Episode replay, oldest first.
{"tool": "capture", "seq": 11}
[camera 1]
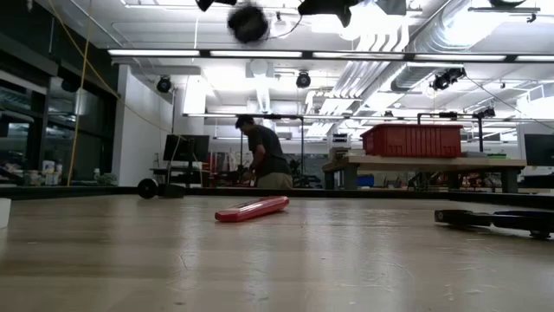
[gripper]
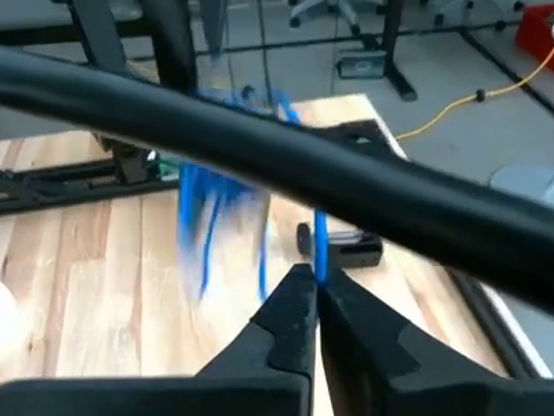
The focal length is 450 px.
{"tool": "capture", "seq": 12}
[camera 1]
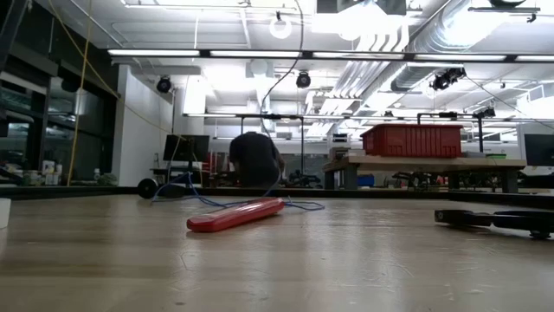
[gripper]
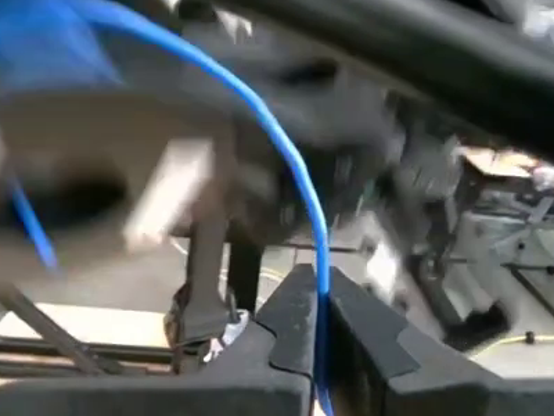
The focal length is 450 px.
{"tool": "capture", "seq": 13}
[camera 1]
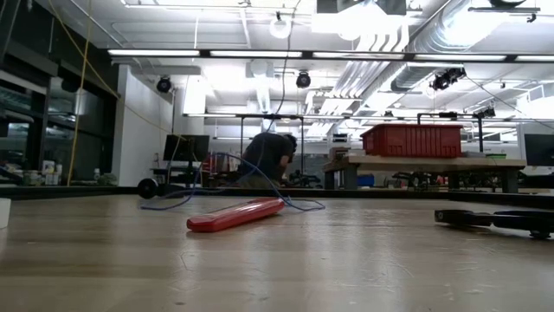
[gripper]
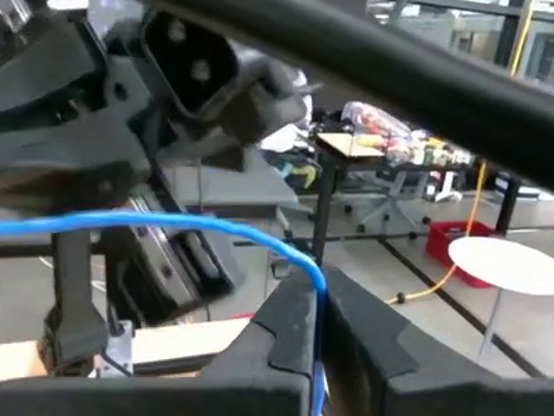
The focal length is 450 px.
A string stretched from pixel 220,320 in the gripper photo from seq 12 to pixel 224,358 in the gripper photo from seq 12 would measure 67 cm.
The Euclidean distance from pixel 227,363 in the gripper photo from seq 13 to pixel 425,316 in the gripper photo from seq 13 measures 249 cm.
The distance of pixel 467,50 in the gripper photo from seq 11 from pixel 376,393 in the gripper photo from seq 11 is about 305 cm.
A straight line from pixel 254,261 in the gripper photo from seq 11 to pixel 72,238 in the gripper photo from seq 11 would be 24 cm long.
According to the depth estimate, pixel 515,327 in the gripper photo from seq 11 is 46 cm from the camera.
